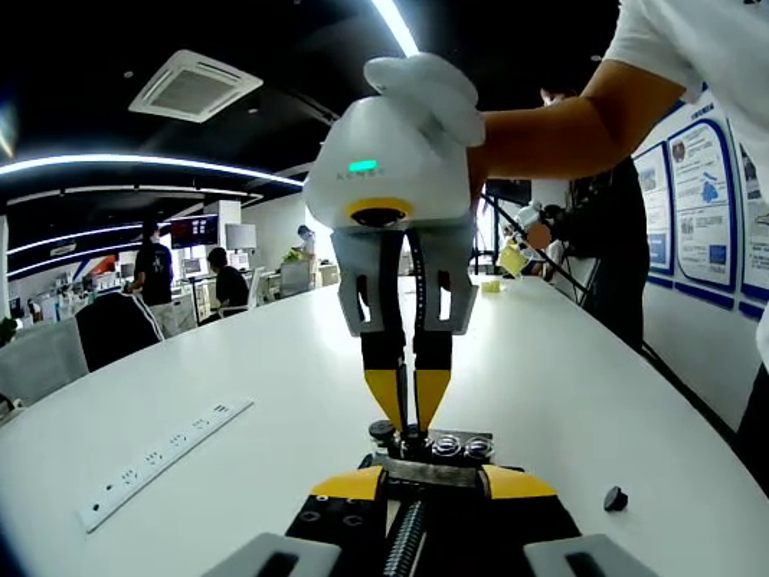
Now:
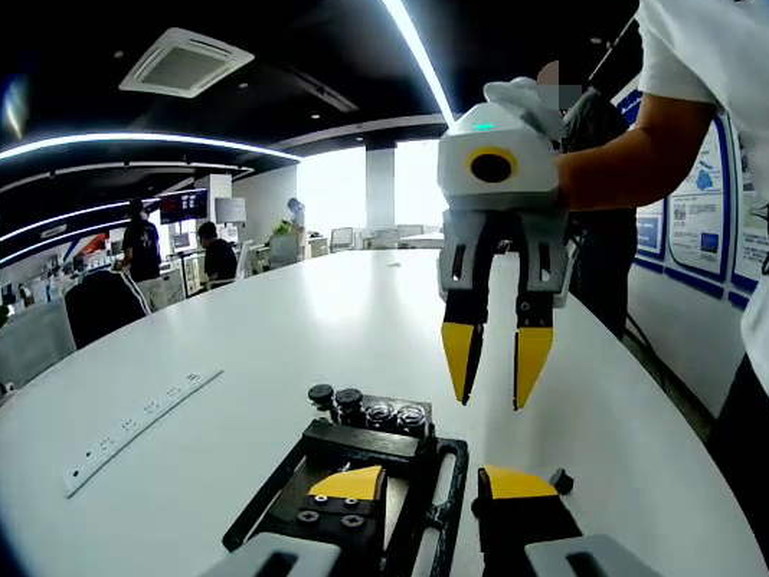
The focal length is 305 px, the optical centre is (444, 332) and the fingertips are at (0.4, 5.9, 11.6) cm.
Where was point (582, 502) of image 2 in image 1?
[637, 517]
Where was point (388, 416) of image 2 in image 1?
[455, 450]
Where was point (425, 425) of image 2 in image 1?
[491, 456]
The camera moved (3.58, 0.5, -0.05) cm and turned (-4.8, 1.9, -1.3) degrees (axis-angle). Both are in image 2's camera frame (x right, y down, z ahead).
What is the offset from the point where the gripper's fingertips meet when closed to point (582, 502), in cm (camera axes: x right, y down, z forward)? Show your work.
In image 1: (637, 517)
Lens distortion: too large to triangulate
Depth ≈ 17.5 cm
Right of the camera ≈ 9.8 cm
Down from the camera ≈ 12.0 cm
From the fingertips = (right, down, depth) - fingertips = (9.8, 12.0, 17.5) - (0.4, 5.9, 11.6) = (9.4, 6.1, 5.9) cm
Between the fingers? no
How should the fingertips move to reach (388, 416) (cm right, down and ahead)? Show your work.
In image 1: (455, 450)
Lens distortion: small
Corrected for the turn = (455, 450) rotated by (4.8, -1.9, 1.3) degrees = (442, 422)
Shift in x = 442 - 388 = 54 px
Pixels from centre = 442 - 444 = -2 px
Depth = (focal length * move right - pixels from centre * move ahead) / shift = (305 * 3.58 - (-2) * (-0.05)) / 54 = (1091.9 - 0.1) / 54 = 1091.8 / 54 = 20.2 cm
Right of the camera ≈ -3.9 cm
Down from the camera ≈ 5.8 cm
From the fingertips = (right, down, depth) - fingertips = (-3.9, 5.8, 20.2) - (0.4, 5.9, 11.6) = (-4.3, -0.1, 8.6) cm
Between the fingers? no
